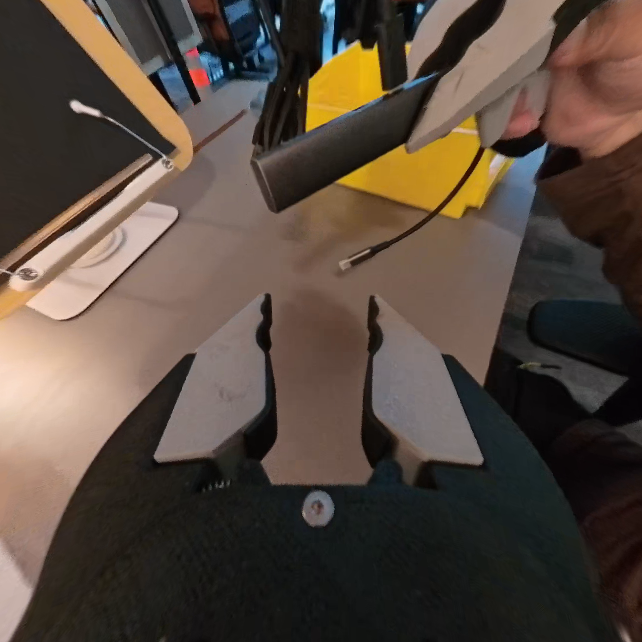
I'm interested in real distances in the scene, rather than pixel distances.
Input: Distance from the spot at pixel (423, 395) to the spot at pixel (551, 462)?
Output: 35.8 cm
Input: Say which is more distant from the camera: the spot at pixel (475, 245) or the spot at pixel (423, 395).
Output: The spot at pixel (475, 245)
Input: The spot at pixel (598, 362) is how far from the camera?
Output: 29.4 cm
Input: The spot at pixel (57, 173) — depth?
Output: 27.4 cm
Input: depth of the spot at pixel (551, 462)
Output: 30.8 cm
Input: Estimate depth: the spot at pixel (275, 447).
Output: 22.9 cm
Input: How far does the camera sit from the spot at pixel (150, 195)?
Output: 33.1 cm
